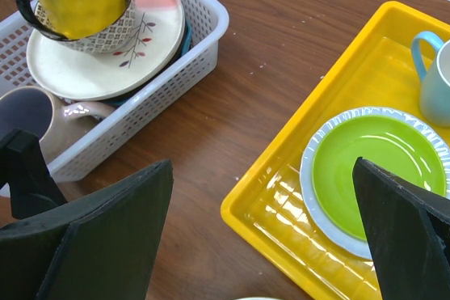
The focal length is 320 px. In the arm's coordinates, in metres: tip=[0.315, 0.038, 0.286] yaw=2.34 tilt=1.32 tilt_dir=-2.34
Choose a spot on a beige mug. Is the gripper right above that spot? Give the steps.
Beige mug: pixel (34, 119)
Going straight down, the gripper lands at: (289, 235)
Offset right in the image ≈ -0.291 m
Offset up in the image ≈ 0.119 m
Image right, in the arm's axes = (cos(yaw), sin(yaw)) = (cos(2.34), sin(2.34)) = (-0.696, 0.718)
Image up, in the arm's axes = (-sin(yaw), cos(yaw)) = (-0.718, -0.696)
Move = offset right · image right + offset up · image up = -0.291 · (-0.696, 0.718) + 0.119 · (-0.718, -0.696) = (0.117, -0.292) m
Target = tip + move = (0.315, 0.038) + (0.117, -0.292) = (0.432, -0.254) m
Distance to move = √(0.117² + (-0.292)²) = 0.315 m
Lined up (within 0.02 m)? 0.315 ≥ 0.02, so no
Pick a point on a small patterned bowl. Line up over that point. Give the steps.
Small patterned bowl: pixel (113, 32)
Going straight down, the gripper lands at: (289, 235)
Offset right in the image ≈ -0.185 m
Offset up in the image ≈ 0.201 m
Image right, in the arm's axes = (cos(yaw), sin(yaw)) = (cos(2.34), sin(2.34)) = (-0.696, 0.718)
Image up, in the arm's axes = (-sin(yaw), cos(yaw)) = (-0.718, -0.696)
Move = offset right · image right + offset up · image up = -0.185 · (-0.696, 0.718) + 0.201 · (-0.718, -0.696) = (-0.016, -0.273) m
Target = tip + move = (0.315, 0.038) + (-0.016, -0.273) = (0.299, -0.235) m
Distance to move = √((-0.016)² + (-0.273)²) = 0.273 m
Already lined up (within 0.02 m)? 0.273 ≥ 0.02, so no
